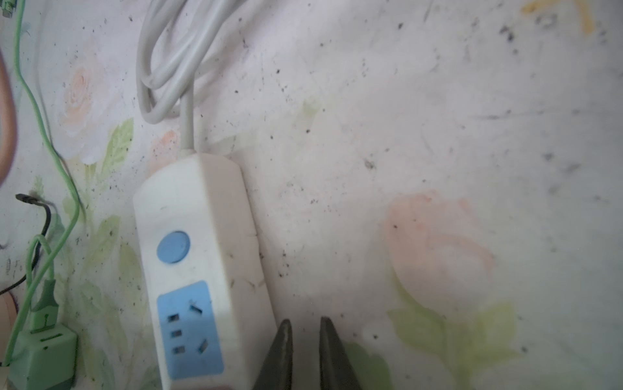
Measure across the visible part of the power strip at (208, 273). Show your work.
True size ≈ 5.2 cm
Edge pixels: (146, 284), (260, 265)
Size in the image = √((260 - 146)² + (284 - 265)²) = 116 px
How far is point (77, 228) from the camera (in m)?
0.19
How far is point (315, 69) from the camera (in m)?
0.10
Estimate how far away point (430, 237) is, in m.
0.08
